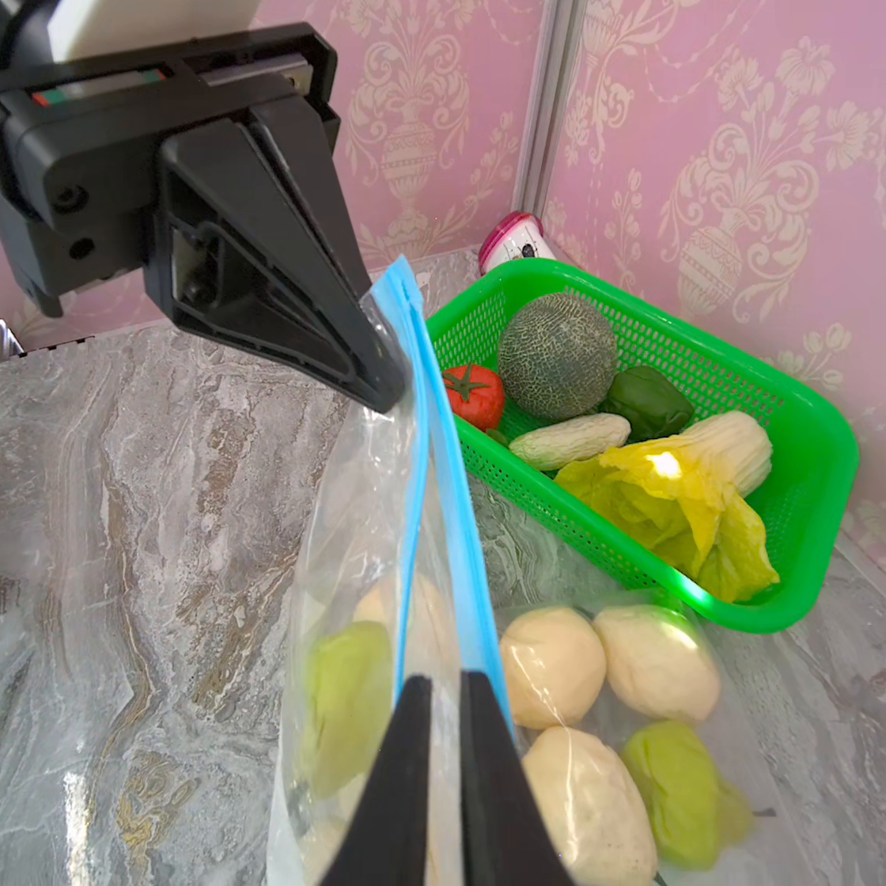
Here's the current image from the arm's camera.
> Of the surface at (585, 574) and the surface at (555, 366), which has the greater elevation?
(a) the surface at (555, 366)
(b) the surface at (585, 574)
a
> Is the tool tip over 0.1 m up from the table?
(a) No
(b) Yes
b
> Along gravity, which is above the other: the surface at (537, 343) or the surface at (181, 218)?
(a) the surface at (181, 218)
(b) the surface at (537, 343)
a
